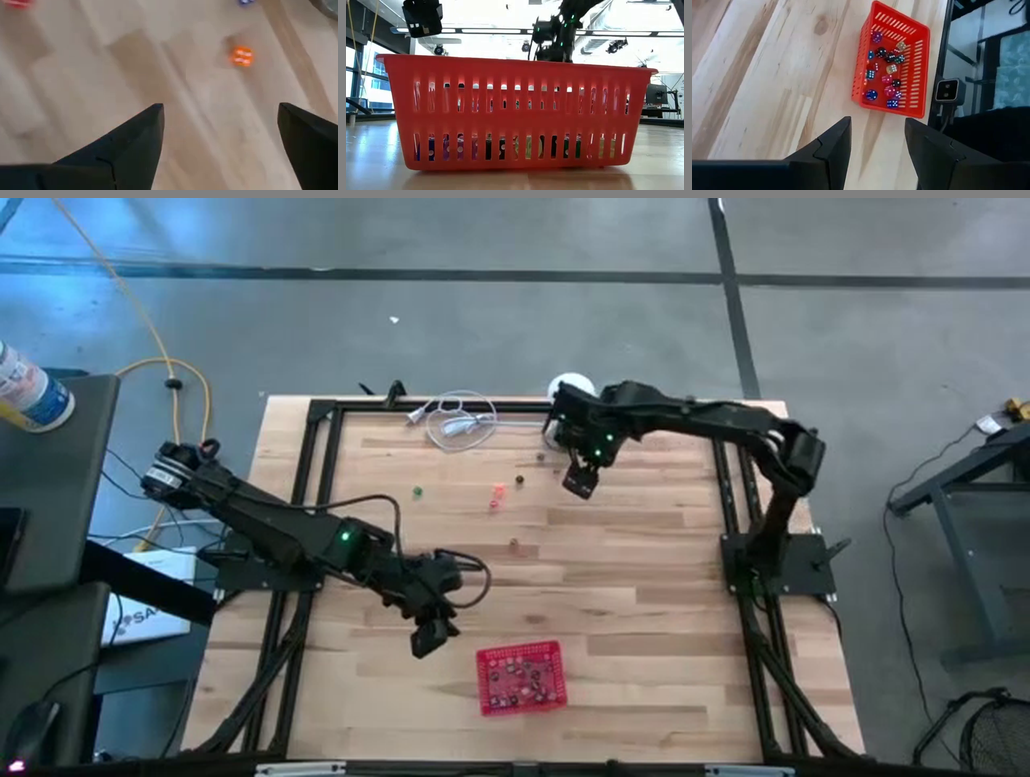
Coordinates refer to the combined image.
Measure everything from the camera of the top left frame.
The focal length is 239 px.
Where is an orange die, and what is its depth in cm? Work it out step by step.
Pixel: (241, 56)
Edge pixels: (230, 55), (253, 57)
Size in the image = sqrt((253 - 230)^2 + (57 - 55)^2) = 23 px
Actual size ≈ 2.0 cm
Distance = focal length * actual size / size in the image = 239 * 2.0 / 23 = 20.8 cm
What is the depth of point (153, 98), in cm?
21.8
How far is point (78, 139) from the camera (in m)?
0.226
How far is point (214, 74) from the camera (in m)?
0.213
